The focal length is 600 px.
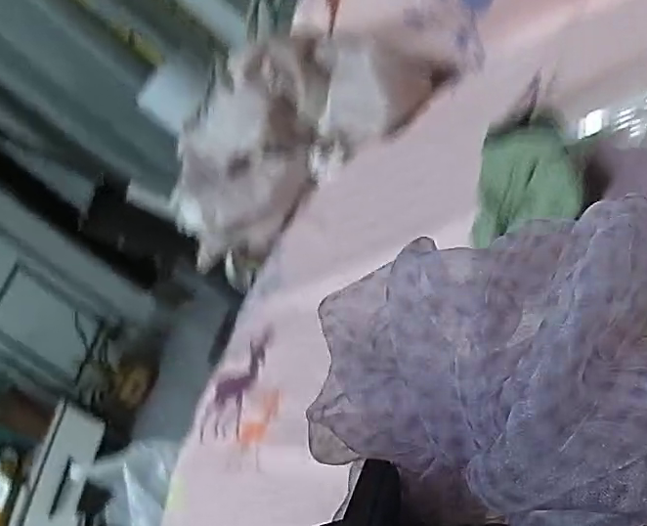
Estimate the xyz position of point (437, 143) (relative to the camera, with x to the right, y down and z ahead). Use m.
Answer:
(0.098, -0.108, 0.527)

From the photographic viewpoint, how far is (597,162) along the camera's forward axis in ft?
0.821

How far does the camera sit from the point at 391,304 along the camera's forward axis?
0.117m

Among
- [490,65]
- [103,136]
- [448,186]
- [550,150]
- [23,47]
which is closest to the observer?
[550,150]

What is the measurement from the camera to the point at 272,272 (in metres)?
0.649

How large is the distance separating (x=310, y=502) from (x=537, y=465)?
30.0 centimetres

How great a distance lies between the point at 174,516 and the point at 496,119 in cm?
44.9

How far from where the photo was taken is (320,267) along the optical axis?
55.5 cm

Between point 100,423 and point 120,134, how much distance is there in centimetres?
109.1

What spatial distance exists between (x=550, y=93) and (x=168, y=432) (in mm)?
1795

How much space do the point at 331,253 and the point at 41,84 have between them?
1440 mm

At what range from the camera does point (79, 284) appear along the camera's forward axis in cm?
248.6

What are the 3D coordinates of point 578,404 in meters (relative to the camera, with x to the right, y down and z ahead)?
(0.041, 0.023, 0.091)

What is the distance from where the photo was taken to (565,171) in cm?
23.7

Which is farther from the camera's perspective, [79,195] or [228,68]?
[79,195]

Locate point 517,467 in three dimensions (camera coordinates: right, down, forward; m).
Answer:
(0.032, 0.035, 0.094)

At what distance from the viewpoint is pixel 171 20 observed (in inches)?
54.05

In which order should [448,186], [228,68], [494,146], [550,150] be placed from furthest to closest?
[228,68], [448,186], [494,146], [550,150]

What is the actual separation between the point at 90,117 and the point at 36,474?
122.9 centimetres

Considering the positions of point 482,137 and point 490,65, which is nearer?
point 482,137

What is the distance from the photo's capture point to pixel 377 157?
612 mm

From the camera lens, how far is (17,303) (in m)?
2.268
